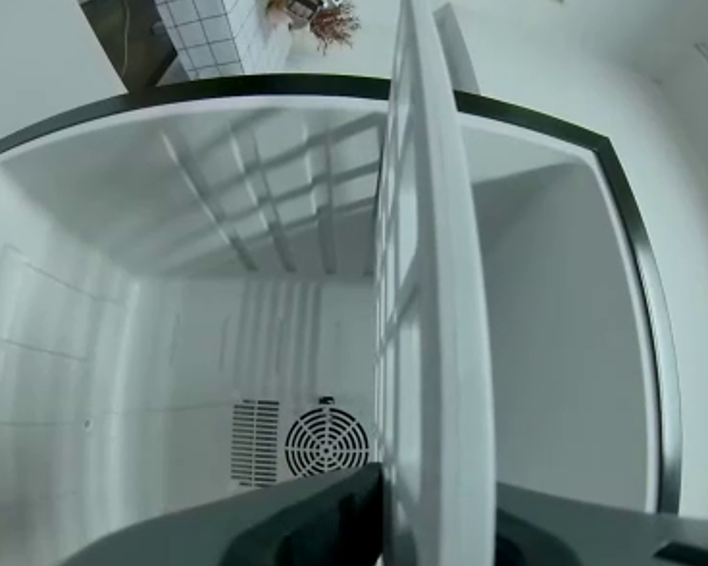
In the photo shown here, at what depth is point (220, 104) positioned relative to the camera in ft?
0.45

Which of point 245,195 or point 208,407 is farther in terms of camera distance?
point 208,407

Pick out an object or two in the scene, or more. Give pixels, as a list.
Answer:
- shelf (435,307)

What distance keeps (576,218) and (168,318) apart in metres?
0.39

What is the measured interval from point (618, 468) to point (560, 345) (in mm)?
80

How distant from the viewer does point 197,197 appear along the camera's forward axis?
7.91 inches

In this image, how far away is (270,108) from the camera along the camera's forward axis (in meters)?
0.14

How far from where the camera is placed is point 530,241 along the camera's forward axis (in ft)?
0.61

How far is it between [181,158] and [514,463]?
304 mm

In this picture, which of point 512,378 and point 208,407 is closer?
point 512,378

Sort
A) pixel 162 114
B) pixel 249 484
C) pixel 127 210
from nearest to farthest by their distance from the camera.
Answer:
1. pixel 162 114
2. pixel 127 210
3. pixel 249 484

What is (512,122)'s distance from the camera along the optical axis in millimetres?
141

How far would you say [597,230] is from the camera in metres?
0.13

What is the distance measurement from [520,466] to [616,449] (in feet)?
0.27

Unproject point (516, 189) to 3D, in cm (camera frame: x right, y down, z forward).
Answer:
(10.4, -6.4, 17.1)

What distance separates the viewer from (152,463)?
0.26 m

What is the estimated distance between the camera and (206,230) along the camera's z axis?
0.785ft

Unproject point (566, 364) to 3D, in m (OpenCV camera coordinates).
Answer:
(0.128, 0.047, 0.144)
